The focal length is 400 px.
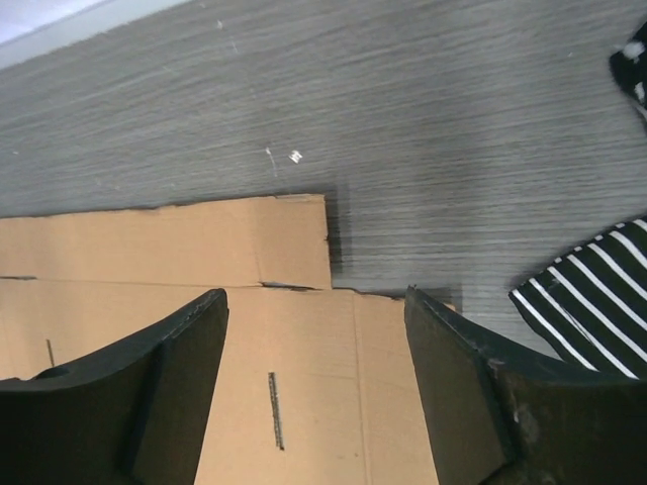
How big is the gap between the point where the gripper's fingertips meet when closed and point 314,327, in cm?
10.8

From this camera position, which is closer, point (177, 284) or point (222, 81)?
point (222, 81)

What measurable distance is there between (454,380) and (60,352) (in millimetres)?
402

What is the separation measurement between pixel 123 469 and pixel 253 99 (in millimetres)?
213

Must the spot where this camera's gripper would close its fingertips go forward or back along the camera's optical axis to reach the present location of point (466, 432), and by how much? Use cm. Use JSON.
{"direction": "back", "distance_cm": 6.3}

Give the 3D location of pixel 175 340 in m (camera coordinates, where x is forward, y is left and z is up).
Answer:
(0.096, 0.035, -0.023)

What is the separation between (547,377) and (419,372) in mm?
64

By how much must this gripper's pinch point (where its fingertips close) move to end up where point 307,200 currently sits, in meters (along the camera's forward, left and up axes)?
(0.071, 0.003, 0.044)

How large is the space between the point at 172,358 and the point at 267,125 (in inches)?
6.97

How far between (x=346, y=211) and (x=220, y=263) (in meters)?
0.098

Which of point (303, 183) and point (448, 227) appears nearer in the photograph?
point (448, 227)

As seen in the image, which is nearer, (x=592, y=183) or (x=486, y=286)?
(x=592, y=183)

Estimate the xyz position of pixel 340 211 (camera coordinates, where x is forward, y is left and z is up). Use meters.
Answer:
(0.230, -0.013, 0.021)

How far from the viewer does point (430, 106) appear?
0.200 metres

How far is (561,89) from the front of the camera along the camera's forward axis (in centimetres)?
17.6

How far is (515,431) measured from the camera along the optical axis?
65 mm

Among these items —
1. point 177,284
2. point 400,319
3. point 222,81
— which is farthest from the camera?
point 177,284

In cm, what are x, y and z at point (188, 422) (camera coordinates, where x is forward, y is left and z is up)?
(10.5, 3.5, -4.7)

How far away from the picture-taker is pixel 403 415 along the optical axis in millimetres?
237

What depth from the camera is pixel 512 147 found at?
0.188 metres

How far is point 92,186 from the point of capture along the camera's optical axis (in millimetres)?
315

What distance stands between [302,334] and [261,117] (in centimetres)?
13.8

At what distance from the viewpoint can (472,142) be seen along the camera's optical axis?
0.195 metres

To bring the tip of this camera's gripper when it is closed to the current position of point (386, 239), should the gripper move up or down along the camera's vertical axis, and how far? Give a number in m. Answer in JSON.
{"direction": "up", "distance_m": 0.022}

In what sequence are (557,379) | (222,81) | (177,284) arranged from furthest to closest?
(177,284), (222,81), (557,379)

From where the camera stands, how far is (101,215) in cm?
31.6

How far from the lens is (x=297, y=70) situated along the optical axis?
0.741 ft
